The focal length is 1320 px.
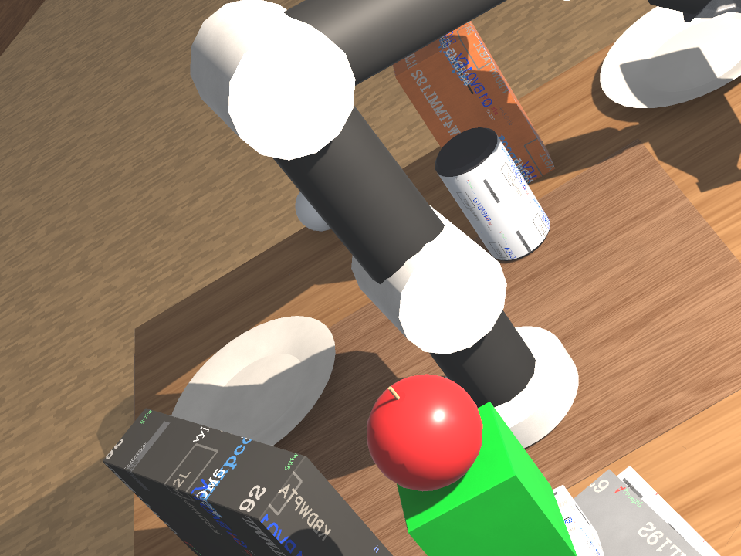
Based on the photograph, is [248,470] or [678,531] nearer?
[678,531]

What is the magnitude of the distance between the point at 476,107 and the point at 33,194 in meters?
2.84

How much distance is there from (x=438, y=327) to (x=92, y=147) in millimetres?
3092

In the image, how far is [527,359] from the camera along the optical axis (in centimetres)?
108.9

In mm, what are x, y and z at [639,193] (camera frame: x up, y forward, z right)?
(80, 1249, 255)

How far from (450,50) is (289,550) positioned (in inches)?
21.02

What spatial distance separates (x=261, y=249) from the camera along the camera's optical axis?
2964mm

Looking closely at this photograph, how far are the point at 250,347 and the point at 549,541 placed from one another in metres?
0.61

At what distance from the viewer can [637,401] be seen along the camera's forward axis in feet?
3.47

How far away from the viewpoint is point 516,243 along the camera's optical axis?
1.26m

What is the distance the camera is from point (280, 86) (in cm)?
88.5

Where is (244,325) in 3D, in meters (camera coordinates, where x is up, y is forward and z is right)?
(-0.053, 1.456, -0.140)

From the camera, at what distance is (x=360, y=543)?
1.01m

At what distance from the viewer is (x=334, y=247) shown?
1.47 m

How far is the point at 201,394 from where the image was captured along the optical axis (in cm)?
138.1

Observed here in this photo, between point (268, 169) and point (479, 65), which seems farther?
point (268, 169)

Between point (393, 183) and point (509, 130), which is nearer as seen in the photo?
point (393, 183)
